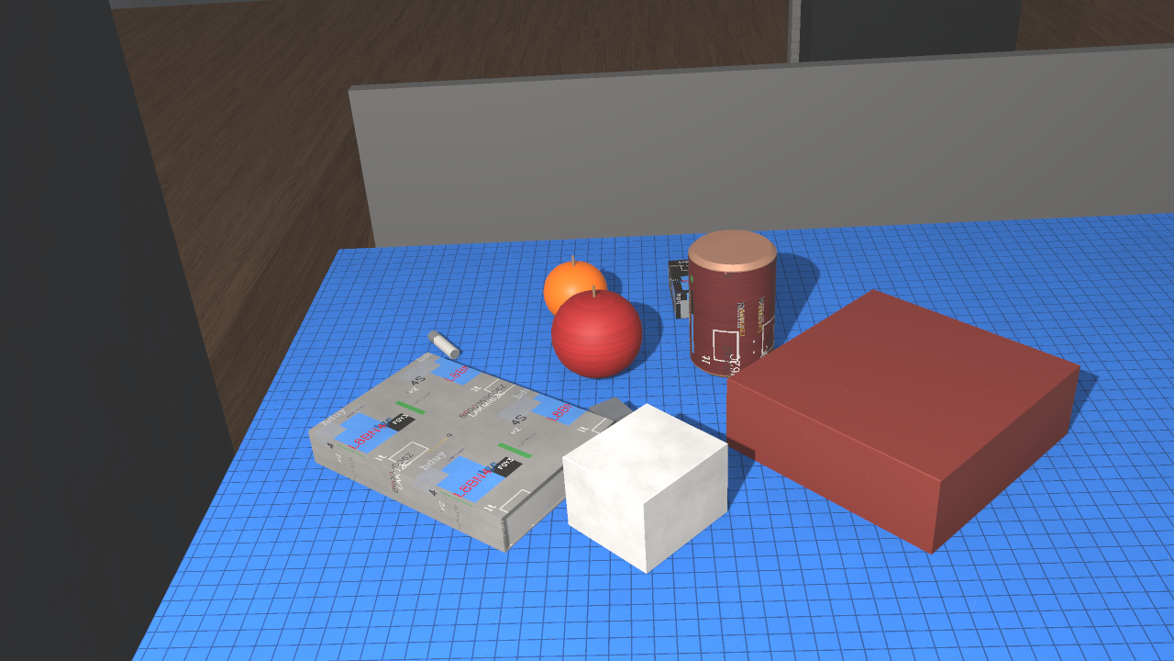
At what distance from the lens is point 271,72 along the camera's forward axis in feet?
13.753

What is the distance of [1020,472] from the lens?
31.79 inches

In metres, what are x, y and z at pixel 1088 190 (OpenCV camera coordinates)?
(0.625, -0.174, 1.366)

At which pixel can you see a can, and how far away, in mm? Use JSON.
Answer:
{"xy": [731, 300], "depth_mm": 904}

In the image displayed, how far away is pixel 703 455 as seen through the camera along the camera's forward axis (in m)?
0.753

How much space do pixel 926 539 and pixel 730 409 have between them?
176 mm

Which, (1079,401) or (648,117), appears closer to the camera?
(1079,401)

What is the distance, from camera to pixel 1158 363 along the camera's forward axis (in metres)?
0.927

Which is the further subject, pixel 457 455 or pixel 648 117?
pixel 648 117

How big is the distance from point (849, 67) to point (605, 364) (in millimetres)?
583

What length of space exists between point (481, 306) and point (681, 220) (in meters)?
0.405

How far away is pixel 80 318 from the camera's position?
102.1 cm

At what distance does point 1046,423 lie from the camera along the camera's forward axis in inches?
31.92

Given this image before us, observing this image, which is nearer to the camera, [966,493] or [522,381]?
[966,493]

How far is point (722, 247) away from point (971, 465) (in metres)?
0.283

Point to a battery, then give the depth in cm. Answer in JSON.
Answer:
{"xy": [443, 344], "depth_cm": 100.8}

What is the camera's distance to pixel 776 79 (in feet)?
4.283

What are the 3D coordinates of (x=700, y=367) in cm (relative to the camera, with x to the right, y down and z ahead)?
(9.9, 3.2, 95.5)

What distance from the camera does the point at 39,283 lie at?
0.955 m
